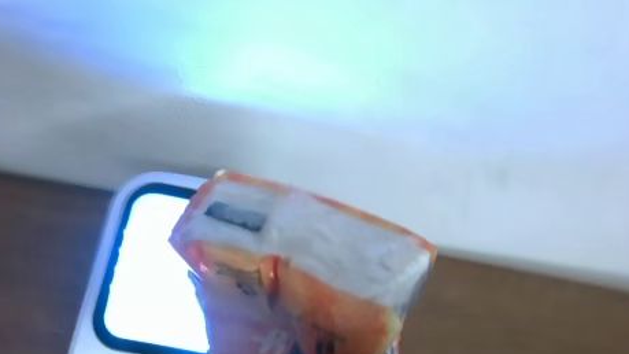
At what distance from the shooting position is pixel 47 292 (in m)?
0.288

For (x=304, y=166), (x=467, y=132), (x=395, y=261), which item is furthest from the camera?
(x=304, y=166)

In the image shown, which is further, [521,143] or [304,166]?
[304,166]

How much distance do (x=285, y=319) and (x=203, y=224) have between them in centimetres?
2.4

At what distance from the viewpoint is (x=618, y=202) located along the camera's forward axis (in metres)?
0.274

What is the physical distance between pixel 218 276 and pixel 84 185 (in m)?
0.293

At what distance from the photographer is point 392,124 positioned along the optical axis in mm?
247

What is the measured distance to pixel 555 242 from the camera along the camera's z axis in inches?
12.62

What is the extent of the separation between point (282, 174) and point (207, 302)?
20.6cm

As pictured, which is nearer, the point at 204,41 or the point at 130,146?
the point at 204,41

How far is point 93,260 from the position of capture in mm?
305

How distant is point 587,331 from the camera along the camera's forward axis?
1.051 ft

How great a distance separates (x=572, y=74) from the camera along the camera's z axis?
0.675ft

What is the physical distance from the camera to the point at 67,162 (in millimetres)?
319

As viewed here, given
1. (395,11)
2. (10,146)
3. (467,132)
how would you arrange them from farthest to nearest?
(10,146) > (467,132) > (395,11)

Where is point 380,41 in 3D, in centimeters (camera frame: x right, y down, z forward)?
(3.1, -6.2, 20.7)

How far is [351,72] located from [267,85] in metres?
0.045

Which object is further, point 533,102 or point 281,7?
point 533,102

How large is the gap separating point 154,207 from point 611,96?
237 millimetres

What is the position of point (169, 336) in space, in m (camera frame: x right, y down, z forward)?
(-0.071, 0.079, 0.218)

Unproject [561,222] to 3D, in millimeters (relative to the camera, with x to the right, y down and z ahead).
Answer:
(173, 32, 301)

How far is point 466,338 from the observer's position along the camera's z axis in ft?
1.002

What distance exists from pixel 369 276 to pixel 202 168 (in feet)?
0.799
